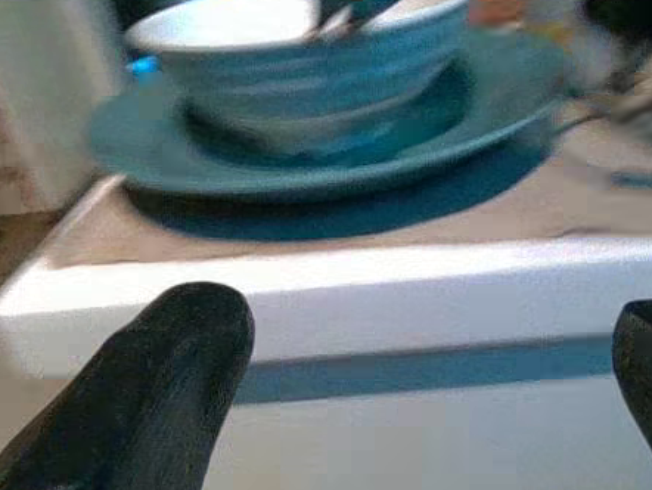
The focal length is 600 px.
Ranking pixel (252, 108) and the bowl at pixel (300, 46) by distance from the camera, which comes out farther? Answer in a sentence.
Of pixel (252, 108) and the bowl at pixel (300, 46), the more distant from the viewpoint is pixel (252, 108).
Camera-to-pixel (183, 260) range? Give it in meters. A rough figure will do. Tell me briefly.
The camera sees pixel (183, 260) at a depth of 0.24 m.
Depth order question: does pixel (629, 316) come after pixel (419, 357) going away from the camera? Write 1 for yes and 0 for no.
0
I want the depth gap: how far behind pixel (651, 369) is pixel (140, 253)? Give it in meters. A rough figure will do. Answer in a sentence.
The depth gap between pixel (651, 369) and the farther pixel (140, 253) is 0.16 m.
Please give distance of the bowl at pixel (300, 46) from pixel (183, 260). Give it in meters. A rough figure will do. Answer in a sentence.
The 3D distance between the bowl at pixel (300, 46) and pixel (183, 260) comes to 0.09 m.
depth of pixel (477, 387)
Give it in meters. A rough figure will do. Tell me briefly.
Pixel (477, 387) has a depth from the camera of 0.26 m.
